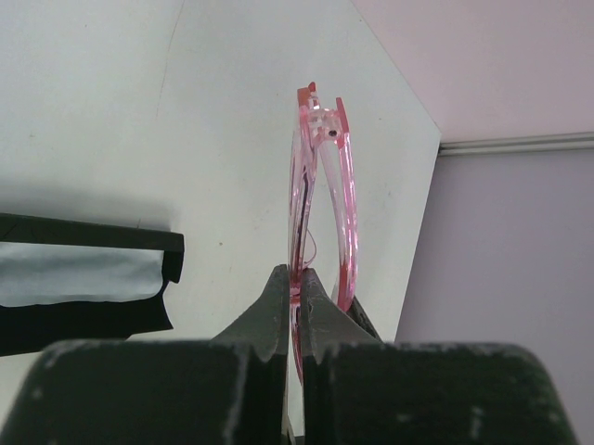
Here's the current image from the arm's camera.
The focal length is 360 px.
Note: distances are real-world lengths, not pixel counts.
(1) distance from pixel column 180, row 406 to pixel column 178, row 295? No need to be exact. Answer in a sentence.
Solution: The actual distance between pixel column 180, row 406 and pixel column 178, row 295 is close to 40 cm.
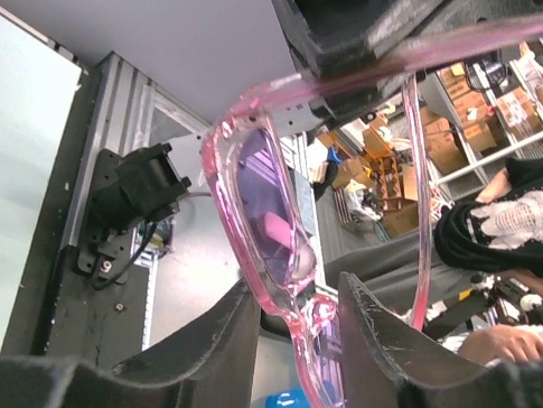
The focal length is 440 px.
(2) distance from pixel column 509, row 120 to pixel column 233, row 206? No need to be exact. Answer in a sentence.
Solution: The actual distance between pixel column 509, row 120 and pixel column 233, row 206 is close to 416 cm.
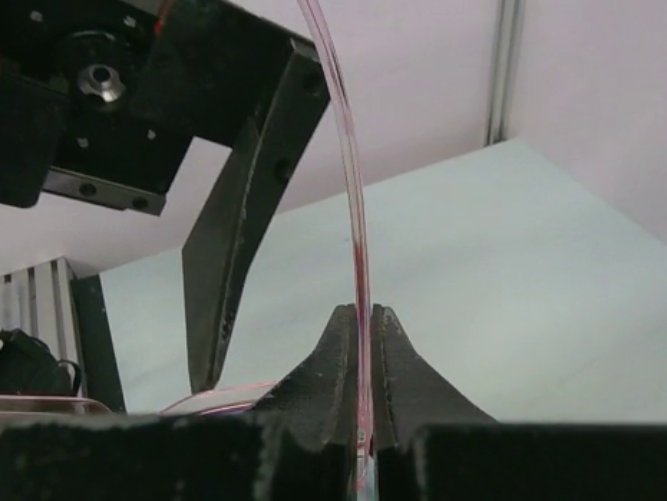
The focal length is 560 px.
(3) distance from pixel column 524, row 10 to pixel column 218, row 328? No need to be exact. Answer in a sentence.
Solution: The actual distance between pixel column 524, row 10 and pixel column 218, row 328 is close to 81 cm.
